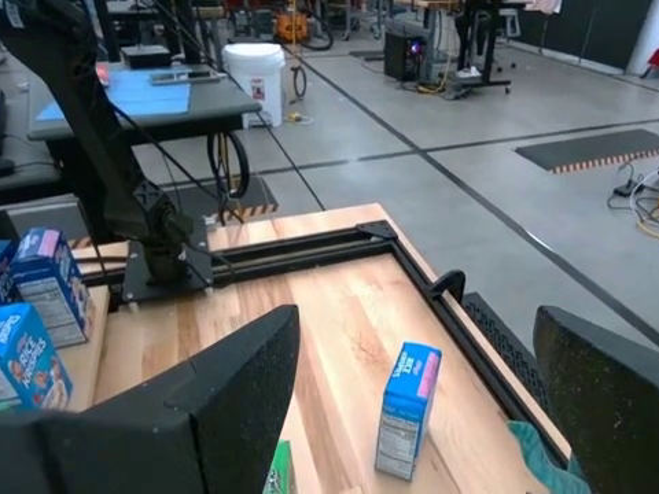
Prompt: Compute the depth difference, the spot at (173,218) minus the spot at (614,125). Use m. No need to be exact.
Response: approx. -3.1 m

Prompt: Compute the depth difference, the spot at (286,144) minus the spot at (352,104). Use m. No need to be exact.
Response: approx. -0.9 m

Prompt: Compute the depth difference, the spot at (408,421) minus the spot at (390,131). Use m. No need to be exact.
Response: approx. -3.3 m

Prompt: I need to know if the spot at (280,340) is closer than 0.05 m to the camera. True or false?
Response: false

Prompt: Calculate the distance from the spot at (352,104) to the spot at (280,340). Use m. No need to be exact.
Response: approx. 4.4 m

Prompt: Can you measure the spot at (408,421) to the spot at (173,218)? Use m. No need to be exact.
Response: approx. 0.4 m

